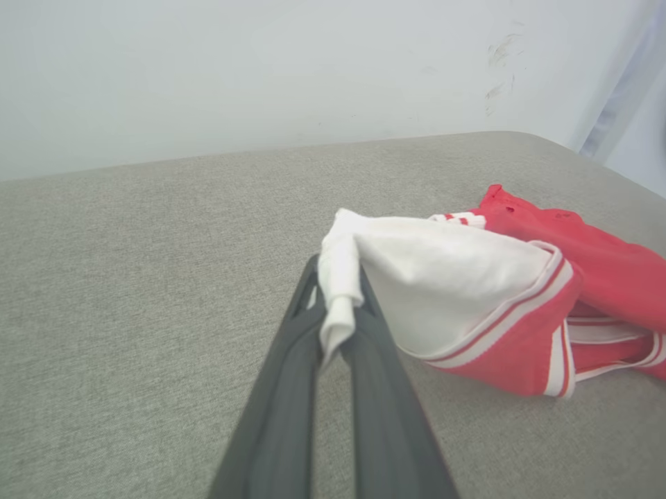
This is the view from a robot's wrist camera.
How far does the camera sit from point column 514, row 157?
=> Somewhere near 48.8 centimetres.
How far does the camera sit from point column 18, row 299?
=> Somewhere near 22.8 centimetres.
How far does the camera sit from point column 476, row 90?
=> Somewhere near 74.2 centimetres.
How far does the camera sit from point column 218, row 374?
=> Somewhere near 20.0 centimetres.
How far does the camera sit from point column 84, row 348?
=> Somewhere near 20.5 centimetres.
